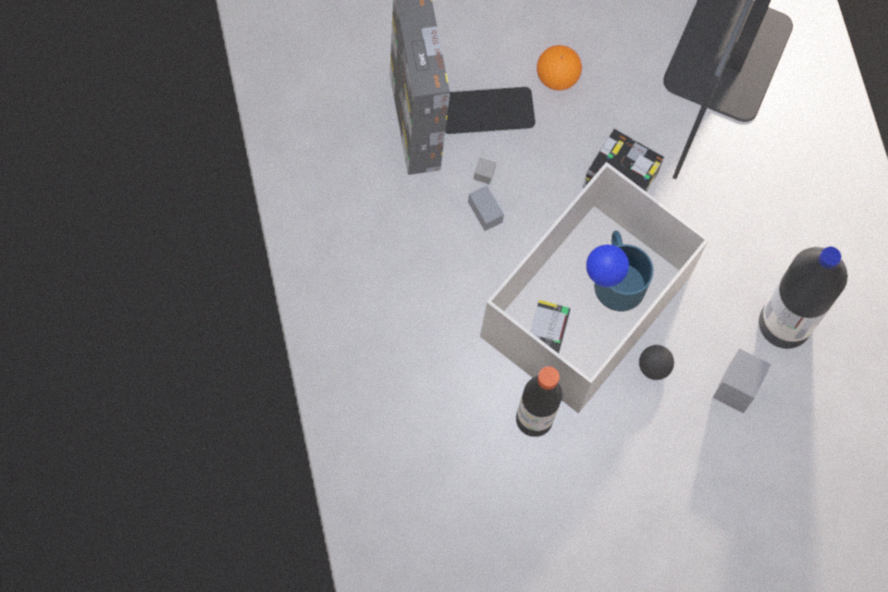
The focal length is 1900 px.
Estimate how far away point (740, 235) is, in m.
3.114
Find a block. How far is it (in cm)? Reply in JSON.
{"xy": [741, 380], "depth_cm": 293.8}
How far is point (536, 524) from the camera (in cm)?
293.9
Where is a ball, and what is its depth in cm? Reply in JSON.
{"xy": [656, 362], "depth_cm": 297.7}
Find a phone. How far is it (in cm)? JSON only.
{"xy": [490, 110], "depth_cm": 315.8}
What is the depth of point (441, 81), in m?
2.847
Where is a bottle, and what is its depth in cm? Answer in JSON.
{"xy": [803, 296], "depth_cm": 283.7}
